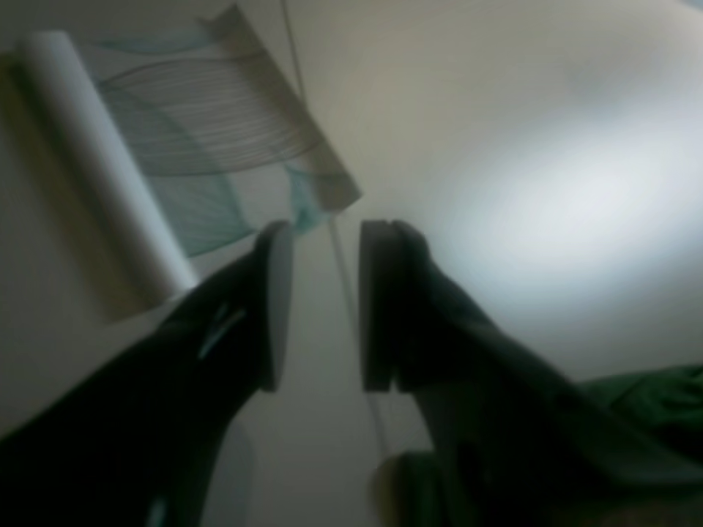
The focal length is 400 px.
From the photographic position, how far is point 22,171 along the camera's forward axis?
150 millimetres

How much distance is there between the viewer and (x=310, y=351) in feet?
0.569

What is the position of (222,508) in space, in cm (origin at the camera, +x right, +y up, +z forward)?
(-4.8, -9.2, 14.6)

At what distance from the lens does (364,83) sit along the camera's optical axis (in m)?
0.223

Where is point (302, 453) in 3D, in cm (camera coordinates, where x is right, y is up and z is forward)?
(-2.0, -7.8, 16.2)

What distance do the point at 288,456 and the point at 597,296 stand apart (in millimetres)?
199

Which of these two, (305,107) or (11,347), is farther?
(305,107)

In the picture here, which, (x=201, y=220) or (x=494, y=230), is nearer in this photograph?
(x=201, y=220)

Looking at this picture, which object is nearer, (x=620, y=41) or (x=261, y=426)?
(x=261, y=426)

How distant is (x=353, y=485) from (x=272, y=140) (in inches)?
6.31

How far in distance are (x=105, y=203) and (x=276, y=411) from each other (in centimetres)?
10.7

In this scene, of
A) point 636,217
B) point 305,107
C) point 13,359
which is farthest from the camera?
point 636,217

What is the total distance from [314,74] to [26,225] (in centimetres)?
15.1

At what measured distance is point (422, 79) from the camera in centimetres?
24.0

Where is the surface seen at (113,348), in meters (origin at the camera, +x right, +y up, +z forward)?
(-0.090, -0.032, 0.147)

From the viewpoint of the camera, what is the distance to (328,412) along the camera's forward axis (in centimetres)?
17.0

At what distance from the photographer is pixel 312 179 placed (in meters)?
0.194

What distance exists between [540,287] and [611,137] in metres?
0.146

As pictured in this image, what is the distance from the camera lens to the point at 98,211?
0.153 m

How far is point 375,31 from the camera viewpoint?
23.8 centimetres

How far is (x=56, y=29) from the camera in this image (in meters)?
0.169

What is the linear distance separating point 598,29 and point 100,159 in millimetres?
379

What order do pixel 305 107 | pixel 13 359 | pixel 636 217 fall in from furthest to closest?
1. pixel 636 217
2. pixel 305 107
3. pixel 13 359
